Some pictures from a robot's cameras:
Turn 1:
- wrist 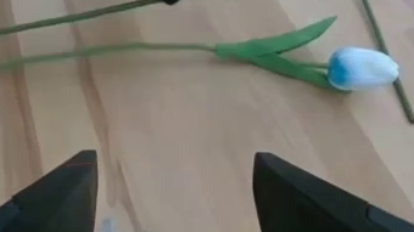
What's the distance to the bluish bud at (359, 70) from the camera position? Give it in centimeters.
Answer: 30.9
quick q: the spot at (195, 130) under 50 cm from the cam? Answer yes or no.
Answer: Yes
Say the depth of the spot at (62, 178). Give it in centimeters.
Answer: 8.1
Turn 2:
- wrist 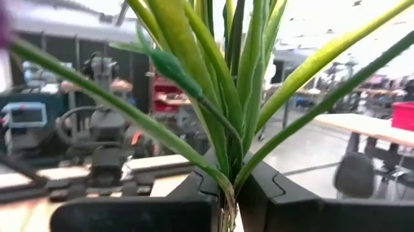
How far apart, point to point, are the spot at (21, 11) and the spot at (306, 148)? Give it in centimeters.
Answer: 577.6
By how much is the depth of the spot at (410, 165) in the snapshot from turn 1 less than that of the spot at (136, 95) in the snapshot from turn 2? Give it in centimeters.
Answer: 423.8
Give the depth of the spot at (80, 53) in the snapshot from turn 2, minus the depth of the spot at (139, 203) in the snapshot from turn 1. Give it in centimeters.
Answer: 373.4
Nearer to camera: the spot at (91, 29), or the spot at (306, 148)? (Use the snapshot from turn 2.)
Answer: spot at (306, 148)
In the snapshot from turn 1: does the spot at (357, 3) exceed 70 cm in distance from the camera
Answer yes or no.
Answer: No
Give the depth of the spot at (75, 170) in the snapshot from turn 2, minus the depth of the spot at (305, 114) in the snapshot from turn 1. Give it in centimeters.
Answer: 43.1
